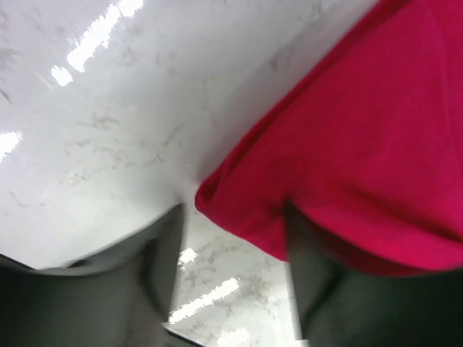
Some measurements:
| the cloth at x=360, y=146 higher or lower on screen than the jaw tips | higher |
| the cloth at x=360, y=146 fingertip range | 7.0 cm |
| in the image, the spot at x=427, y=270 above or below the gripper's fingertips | below |
